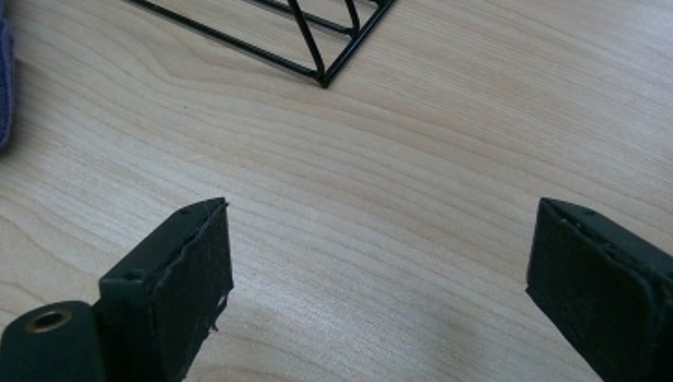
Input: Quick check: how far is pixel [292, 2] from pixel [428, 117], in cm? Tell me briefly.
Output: 7.5 cm
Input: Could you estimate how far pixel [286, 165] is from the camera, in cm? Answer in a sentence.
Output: I'd say 15.5 cm.
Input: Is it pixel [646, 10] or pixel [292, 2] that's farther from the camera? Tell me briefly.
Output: Pixel [646, 10].
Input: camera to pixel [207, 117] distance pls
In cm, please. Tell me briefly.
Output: Around 16.6 cm.
